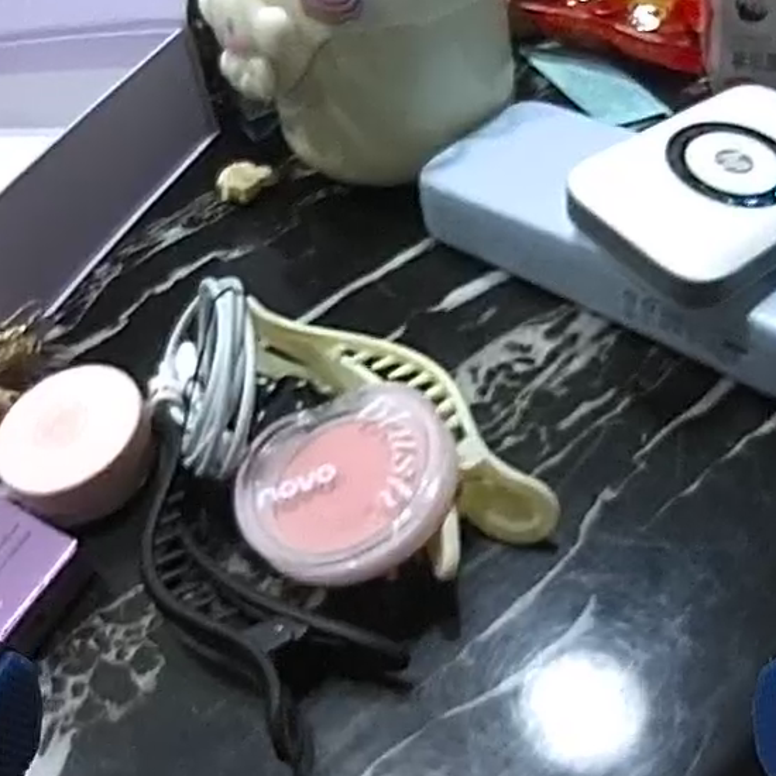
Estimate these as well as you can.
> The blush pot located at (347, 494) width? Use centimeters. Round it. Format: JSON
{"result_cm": 6}
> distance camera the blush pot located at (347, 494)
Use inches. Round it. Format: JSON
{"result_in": 8}
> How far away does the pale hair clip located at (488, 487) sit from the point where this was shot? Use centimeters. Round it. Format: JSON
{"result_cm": 22}
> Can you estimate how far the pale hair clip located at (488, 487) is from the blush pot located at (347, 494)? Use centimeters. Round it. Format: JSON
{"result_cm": 4}
